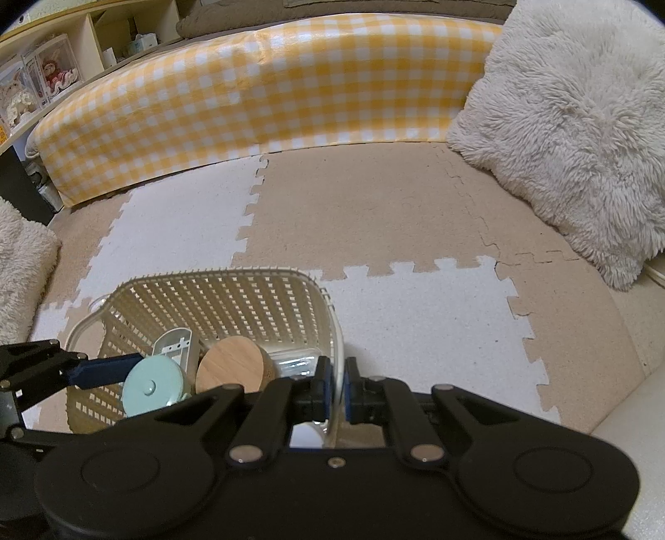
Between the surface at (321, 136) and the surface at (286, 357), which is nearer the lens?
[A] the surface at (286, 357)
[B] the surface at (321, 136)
[A]
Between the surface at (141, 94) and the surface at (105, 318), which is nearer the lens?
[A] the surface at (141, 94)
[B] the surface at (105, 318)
[B]
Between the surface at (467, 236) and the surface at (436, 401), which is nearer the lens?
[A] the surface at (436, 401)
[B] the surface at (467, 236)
[A]
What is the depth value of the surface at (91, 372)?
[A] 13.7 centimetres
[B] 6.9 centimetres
[A]
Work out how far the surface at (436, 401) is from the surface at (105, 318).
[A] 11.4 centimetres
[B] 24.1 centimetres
[B]
